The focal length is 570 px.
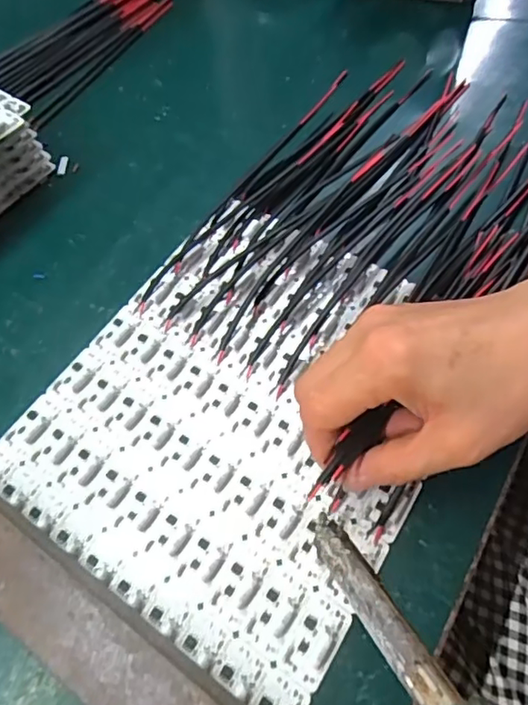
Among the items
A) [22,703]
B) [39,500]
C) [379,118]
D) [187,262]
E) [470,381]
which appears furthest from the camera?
[379,118]

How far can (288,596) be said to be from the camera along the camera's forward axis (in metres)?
0.27

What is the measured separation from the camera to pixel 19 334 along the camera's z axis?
1.131ft

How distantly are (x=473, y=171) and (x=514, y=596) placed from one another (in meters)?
0.27

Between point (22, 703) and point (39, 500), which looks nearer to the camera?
point (22, 703)

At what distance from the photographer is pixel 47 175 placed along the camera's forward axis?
0.40 metres

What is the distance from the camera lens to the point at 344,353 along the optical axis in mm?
254

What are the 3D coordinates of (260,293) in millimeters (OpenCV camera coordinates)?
(-2, -39, 341)

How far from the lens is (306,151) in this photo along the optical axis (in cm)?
39.5

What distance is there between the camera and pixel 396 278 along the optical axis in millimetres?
340

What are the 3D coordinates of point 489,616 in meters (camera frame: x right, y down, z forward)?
(0.134, 0.153, 0.353)

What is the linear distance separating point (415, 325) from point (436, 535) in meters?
0.11

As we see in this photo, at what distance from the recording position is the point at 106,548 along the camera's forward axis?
28.3 cm

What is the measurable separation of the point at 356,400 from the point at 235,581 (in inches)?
4.19

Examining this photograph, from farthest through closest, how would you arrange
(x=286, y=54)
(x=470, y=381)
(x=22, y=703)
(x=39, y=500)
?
1. (x=286, y=54)
2. (x=39, y=500)
3. (x=22, y=703)
4. (x=470, y=381)

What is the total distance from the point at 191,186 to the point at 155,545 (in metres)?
0.24

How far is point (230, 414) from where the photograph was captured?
1.016 feet

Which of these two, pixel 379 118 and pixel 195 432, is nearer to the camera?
pixel 195 432

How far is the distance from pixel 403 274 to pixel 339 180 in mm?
86

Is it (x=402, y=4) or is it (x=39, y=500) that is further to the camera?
(x=402, y=4)

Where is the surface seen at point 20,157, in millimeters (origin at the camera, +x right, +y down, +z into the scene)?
(-169, -138, 381)

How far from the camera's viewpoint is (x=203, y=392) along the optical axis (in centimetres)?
31.5

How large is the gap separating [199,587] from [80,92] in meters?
0.38
